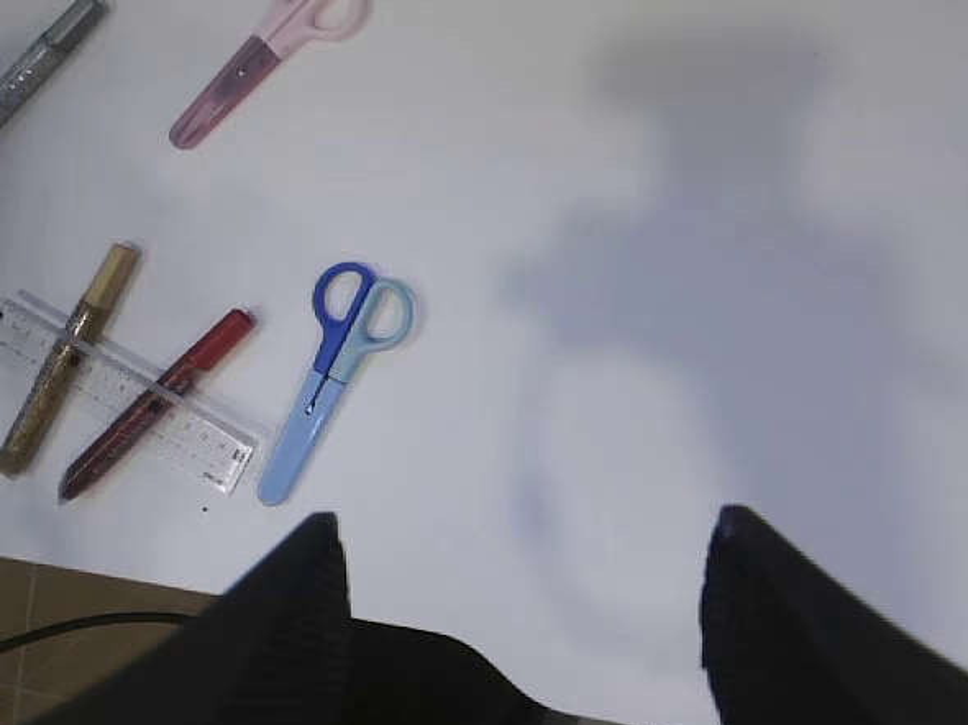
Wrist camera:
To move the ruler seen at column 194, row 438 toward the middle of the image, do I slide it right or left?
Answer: right
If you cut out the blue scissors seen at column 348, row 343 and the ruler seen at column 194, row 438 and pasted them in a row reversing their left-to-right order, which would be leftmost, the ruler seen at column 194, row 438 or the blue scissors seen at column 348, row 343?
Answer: the blue scissors
